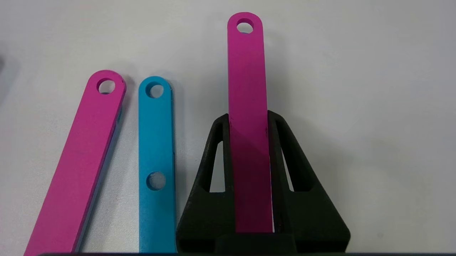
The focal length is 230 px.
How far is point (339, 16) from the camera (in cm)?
16.7
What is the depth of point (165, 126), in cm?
13.1
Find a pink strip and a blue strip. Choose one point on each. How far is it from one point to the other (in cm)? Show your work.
Pink strip: pixel (54, 237), depth ≈ 11.1 cm
Blue strip: pixel (157, 200), depth ≈ 12.2 cm
Difference across the image ≈ 4.9 cm
Depth difference = 12.2 - 11.1 = 1.1 cm
Distance = √(difference across the image² + depth difference²) = √(4.9² + 1.1²) = 5.0 cm
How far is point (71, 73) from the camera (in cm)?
13.8
